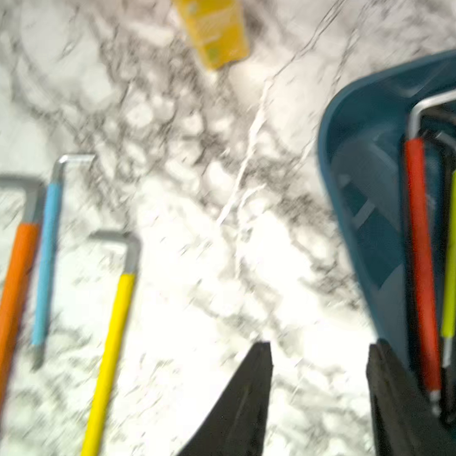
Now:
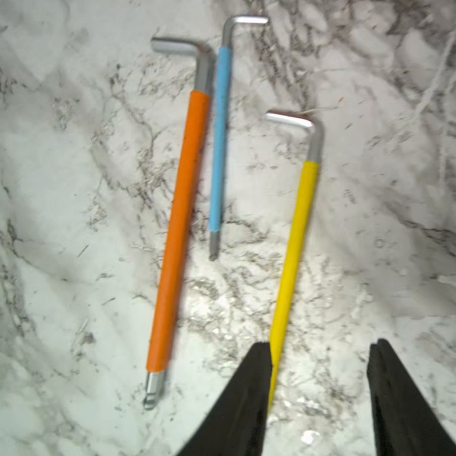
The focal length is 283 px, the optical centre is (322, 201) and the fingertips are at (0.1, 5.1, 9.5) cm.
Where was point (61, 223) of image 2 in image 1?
out of view
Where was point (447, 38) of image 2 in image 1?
[240, 166]
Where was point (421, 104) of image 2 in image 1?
[220, 217]
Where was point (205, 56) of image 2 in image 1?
[36, 190]
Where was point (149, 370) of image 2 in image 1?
out of view
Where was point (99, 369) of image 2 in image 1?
out of view
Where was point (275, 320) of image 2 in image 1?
[91, 416]
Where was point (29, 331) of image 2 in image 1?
out of view
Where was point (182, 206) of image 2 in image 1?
[6, 324]
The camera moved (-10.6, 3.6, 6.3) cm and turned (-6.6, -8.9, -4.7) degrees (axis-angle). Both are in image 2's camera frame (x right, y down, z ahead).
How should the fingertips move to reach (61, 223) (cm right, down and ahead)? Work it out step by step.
Match in image 1: out of view, so can't triangulate
Depth by eye ≈ 18.3 cm
Right of the camera = (x - centre x) × depth / focal length = (61 - 322) × 18.3 / 283 = -16.9 cm
Down from the camera = (y - centre y) × depth / focal length = (223 - 201) × 18.3 / 283 = 1.4 cm
Offset = (right, down, depth) - fingertips = (-16.9, 1.4, 18.3) - (0.1, 5.1, 9.5) = (-17.0, -3.7, 8.8) cm
If I closed now, would that point be between the fingertips? no
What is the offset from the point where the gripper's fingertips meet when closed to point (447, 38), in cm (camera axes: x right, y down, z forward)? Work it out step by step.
Match in image 1: (240, 166)
Lens distortion: small
Without the rotation = (240, 166) rotated by (6.6, 8.9, 4.7) degrees = (289, 129)
Shift in x = 289 - 447 = -158 px
Pixels from centre = 289 - 322 = -33 px
Depth = (focal length × move right - pixels from centre × move ahead) / shift = (283 × (-10.6) - (-33) × 6.3) / (-158) = (-2999.8 - (-207.9)) / (-158) = -2791.9 / (-158) = 17.7 cm
Right of the camera ≈ 7.9 cm
Down from the camera ≈ -9.5 cm
Offset = (right, down, depth) - fingertips = (7.9, -9.5, 17.7) - (0.1, 5.1, 9.5) = (7.8, -14.6, 8.2) cm
If I closed now, would that point be between the fingertips? no
